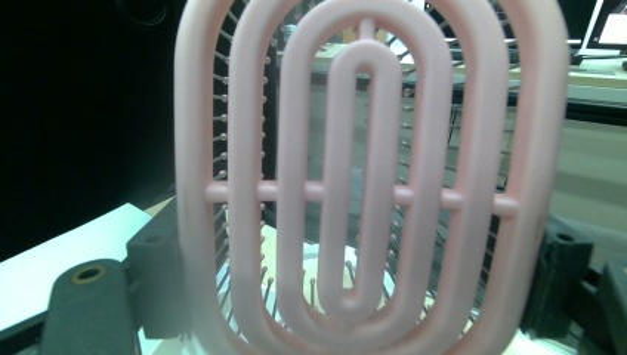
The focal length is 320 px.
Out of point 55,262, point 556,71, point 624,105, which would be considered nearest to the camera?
point 556,71

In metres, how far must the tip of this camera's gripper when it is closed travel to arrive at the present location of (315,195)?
0.048

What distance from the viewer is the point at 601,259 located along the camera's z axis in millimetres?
1120

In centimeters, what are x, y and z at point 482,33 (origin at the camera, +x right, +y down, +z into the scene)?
(3.3, -2.8, 6.1)

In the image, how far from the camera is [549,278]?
0.072 metres

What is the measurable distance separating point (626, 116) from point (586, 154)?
44.0cm

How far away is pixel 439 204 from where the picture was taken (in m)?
0.066

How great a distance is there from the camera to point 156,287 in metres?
0.069

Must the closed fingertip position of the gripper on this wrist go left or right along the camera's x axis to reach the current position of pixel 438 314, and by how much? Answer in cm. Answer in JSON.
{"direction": "right", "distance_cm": 2.0}

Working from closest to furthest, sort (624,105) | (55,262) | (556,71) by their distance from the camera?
(556,71) < (55,262) < (624,105)

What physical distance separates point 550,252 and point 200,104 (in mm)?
84

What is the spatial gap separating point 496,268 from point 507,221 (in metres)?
0.012

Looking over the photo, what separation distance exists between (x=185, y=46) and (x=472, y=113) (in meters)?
0.060

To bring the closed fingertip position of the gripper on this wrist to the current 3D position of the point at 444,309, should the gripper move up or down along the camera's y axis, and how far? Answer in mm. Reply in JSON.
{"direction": "down", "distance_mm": 22}

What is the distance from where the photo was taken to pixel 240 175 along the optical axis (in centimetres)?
6.7

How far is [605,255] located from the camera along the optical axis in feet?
3.624

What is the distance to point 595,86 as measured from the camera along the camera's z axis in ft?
2.882

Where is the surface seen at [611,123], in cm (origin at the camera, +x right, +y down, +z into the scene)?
(62.4, -11.4, 66.4)

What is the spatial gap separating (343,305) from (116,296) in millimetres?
45

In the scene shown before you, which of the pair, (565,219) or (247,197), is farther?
(565,219)

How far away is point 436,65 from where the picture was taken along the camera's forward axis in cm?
6.2

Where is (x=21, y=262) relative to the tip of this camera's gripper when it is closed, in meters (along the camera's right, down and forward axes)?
(-0.347, 0.090, 0.258)

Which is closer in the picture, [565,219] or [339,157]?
[339,157]

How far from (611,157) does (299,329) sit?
4.252ft

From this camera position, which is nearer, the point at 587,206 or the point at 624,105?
the point at 624,105

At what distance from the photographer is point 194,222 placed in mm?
69

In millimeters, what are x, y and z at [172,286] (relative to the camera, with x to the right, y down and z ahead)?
(-31, 24, 71)
